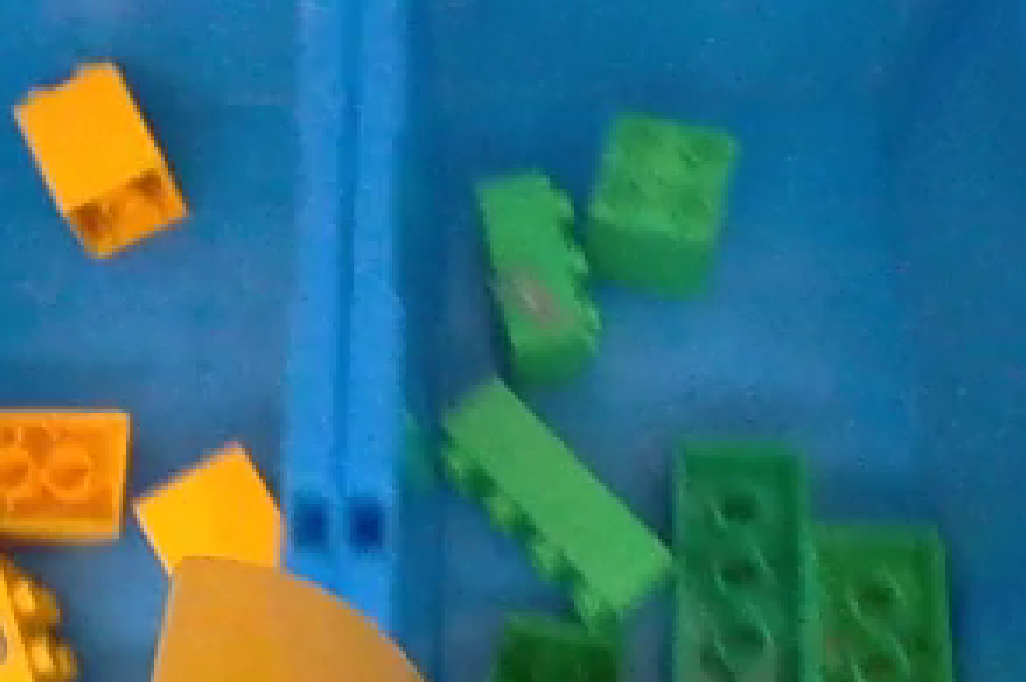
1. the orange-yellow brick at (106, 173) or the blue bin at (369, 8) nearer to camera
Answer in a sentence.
Pretty sure it's the blue bin.
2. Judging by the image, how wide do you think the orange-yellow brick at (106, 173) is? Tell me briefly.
Roughly 3 centimeters.
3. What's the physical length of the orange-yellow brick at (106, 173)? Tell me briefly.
Somewhere around 5 centimeters.
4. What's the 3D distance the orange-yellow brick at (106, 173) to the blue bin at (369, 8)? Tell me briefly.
Approximately 11 centimeters.
